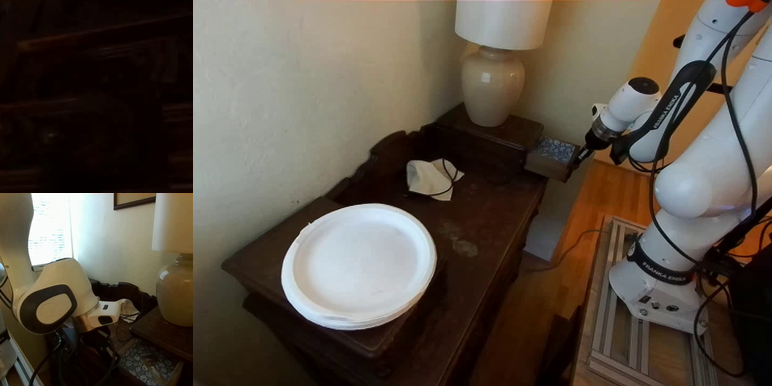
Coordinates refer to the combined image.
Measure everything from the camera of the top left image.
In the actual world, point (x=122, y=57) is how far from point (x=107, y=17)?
I get 11.4 cm.
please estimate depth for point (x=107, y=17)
It's 53.4 cm away.
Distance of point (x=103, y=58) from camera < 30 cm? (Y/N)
N.
